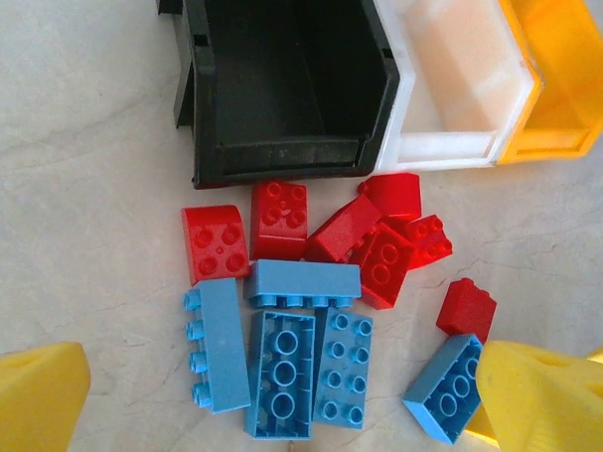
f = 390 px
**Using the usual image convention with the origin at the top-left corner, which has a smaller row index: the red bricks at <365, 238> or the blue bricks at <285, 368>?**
The red bricks

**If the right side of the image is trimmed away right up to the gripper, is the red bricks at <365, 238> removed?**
Yes

